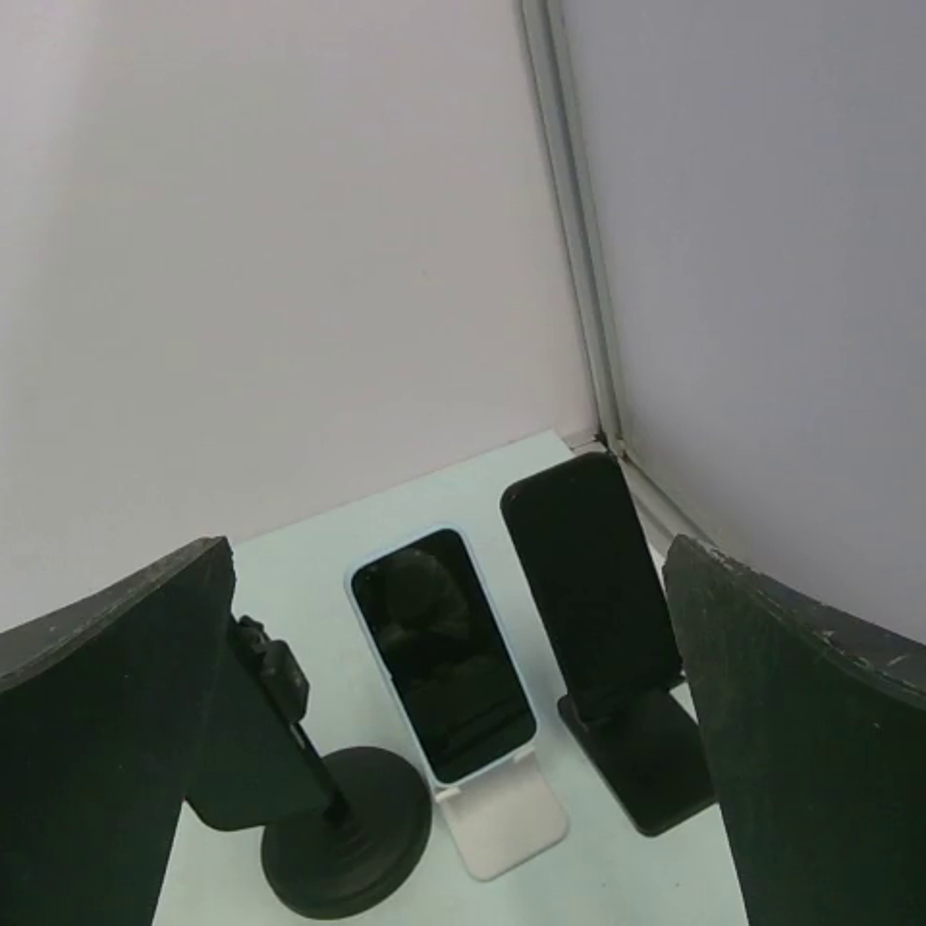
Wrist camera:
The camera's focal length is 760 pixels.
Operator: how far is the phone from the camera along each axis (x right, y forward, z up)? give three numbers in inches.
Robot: [-0.2, 17.0, -4.1]
